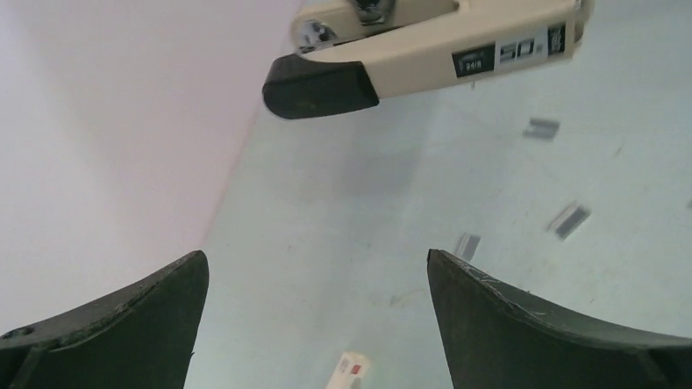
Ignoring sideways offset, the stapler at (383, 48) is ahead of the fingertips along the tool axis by 0.08 m.
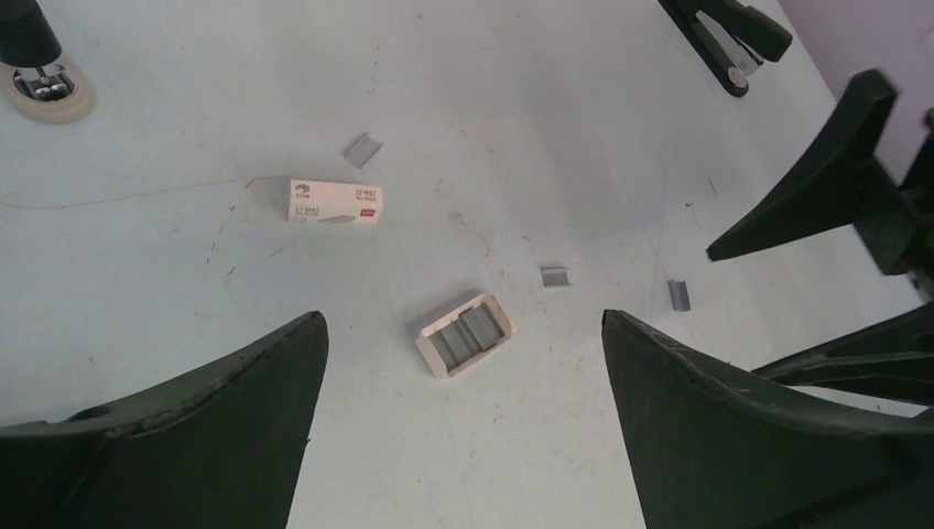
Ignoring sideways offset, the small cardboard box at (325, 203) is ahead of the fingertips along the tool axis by 0.12 m.
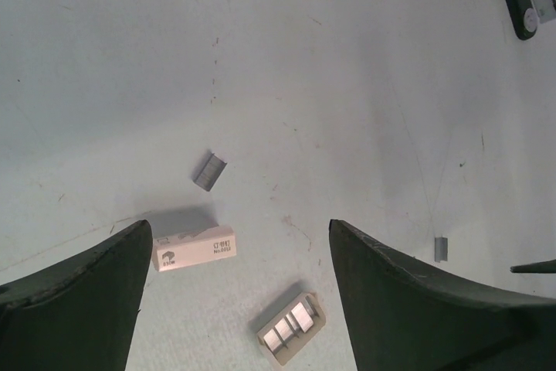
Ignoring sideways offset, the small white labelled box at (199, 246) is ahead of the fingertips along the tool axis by 0.03 m.
